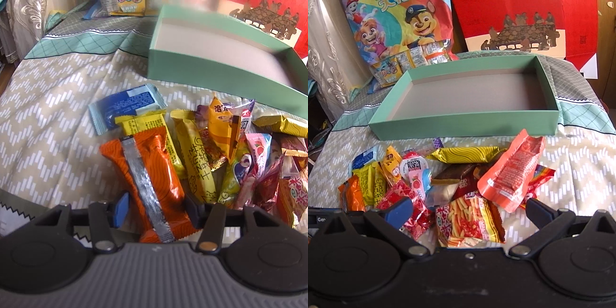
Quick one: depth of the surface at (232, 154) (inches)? 7.4 in
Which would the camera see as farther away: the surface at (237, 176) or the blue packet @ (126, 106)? the blue packet @ (126, 106)
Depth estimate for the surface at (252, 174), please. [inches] 7.0 in
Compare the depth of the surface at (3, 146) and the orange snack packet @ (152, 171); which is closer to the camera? the orange snack packet @ (152, 171)
